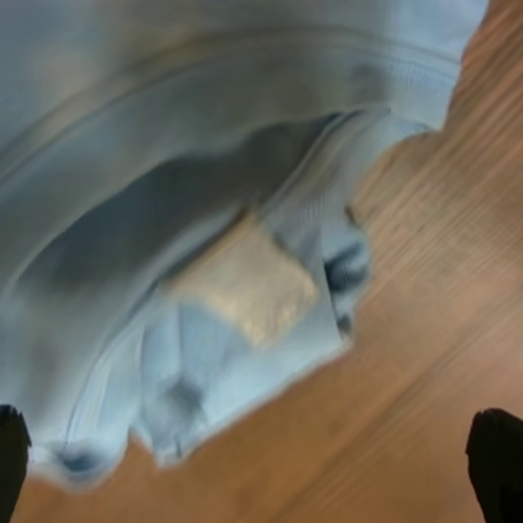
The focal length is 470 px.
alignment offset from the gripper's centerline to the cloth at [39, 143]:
Left: 0.07 m and up: 0.04 m.
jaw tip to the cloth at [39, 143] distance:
0.11 m.
